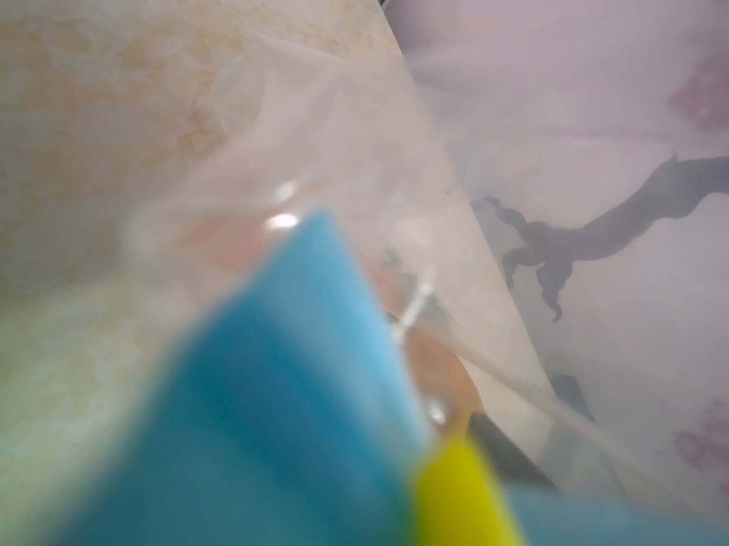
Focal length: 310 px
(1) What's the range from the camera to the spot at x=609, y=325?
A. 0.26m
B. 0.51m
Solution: B
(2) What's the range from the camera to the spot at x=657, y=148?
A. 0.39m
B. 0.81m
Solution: A
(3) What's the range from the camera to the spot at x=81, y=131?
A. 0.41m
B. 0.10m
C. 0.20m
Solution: C
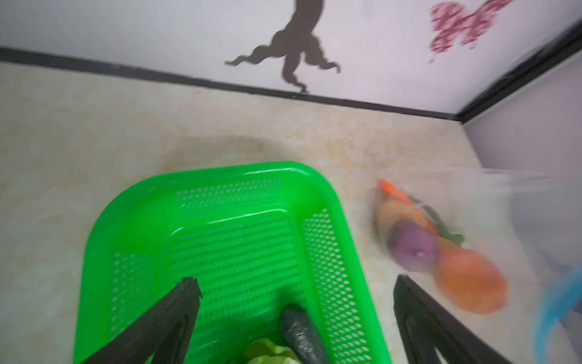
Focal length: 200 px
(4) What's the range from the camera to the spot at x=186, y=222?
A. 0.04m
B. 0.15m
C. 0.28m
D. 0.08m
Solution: C
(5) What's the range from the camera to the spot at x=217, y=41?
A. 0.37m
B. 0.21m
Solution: A
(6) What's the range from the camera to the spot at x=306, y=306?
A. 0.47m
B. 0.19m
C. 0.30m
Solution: C
